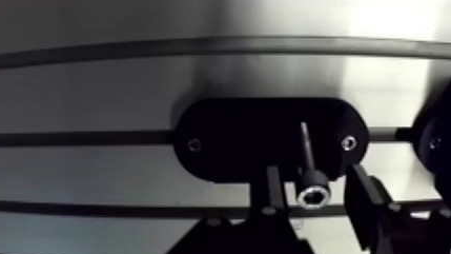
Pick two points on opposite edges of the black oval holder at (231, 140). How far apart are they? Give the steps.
True span ≈ 10.6 cm
Edge pixels: (171, 141), (369, 138)
Span in the image = sqrt((369 - 171)^2 + (141 - 138)^2) = 198 px
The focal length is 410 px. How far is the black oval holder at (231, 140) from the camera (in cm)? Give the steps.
Depth = focal length * true span / span in the image = 410 * 10.6 / 198 = 21.9 cm
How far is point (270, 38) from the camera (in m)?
0.205
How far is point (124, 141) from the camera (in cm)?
22.5
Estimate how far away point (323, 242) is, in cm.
25.1
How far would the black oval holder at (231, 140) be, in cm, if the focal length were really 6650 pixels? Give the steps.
Depth = focal length * true span / span in the image = 6650 * 10.6 / 198 = 356.0 cm
